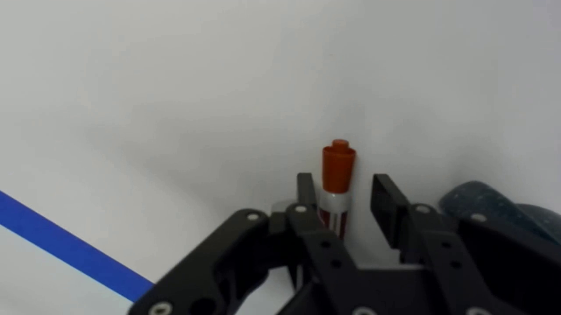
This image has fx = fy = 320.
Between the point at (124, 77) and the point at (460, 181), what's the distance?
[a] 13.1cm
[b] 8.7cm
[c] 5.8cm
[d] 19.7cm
d

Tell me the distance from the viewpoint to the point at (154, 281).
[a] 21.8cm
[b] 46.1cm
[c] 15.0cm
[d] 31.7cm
a

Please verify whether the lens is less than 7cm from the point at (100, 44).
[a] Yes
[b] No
b

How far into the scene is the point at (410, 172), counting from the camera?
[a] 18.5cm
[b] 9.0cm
a

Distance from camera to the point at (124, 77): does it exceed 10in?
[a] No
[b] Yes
a

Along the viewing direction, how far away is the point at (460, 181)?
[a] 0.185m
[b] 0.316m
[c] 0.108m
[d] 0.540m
a

